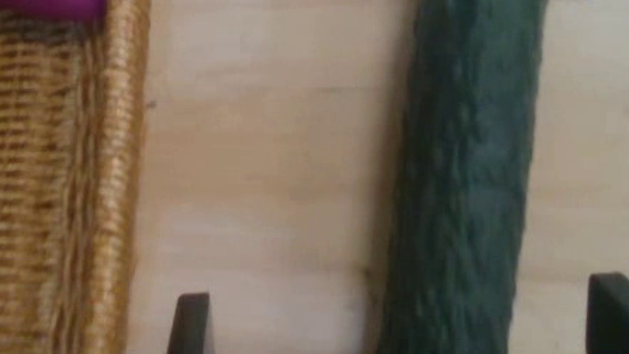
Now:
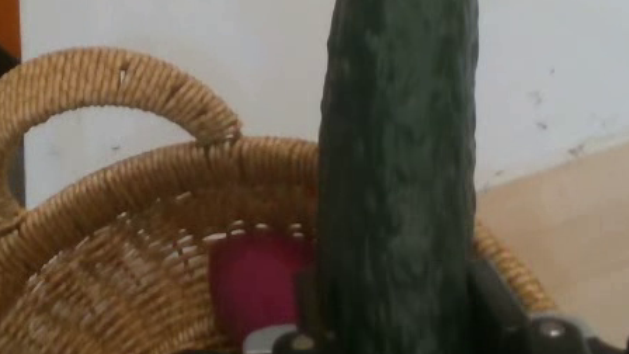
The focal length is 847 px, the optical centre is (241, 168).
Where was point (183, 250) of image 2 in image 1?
out of view
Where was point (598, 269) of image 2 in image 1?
out of view
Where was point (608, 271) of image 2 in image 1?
out of view
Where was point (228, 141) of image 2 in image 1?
out of view
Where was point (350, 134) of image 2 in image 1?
moved
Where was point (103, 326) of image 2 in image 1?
out of view
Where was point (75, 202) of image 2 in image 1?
out of view
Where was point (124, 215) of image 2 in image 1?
out of view
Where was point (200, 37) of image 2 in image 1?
out of view
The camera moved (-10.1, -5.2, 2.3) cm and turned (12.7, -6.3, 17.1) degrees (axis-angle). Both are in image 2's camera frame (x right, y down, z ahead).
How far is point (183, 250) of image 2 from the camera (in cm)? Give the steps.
Same point in image 1: out of view, so can't triangulate
Estimated depth ≈ 33.5 cm
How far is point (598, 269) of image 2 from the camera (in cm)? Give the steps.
Same point in image 1: out of view, so can't triangulate
Estimated depth ≈ 30.2 cm
